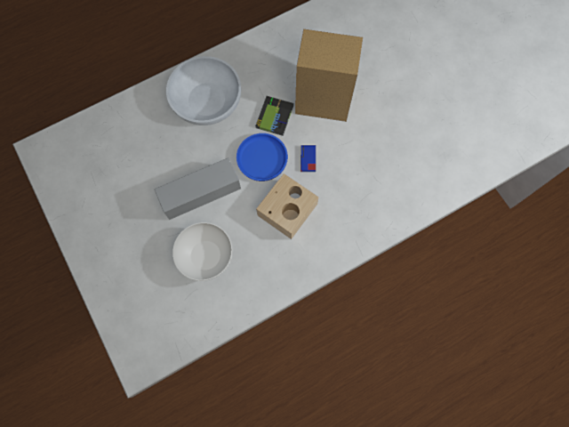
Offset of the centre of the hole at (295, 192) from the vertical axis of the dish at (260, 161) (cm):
10
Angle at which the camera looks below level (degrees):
73
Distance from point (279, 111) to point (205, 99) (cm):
15
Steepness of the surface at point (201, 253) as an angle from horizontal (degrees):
0
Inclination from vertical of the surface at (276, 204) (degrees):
89
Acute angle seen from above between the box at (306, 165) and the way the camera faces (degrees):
1
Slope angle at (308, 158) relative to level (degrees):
0
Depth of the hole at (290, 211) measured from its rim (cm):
4
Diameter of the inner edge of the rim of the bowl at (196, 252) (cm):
10
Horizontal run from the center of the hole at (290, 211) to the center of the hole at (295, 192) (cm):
4
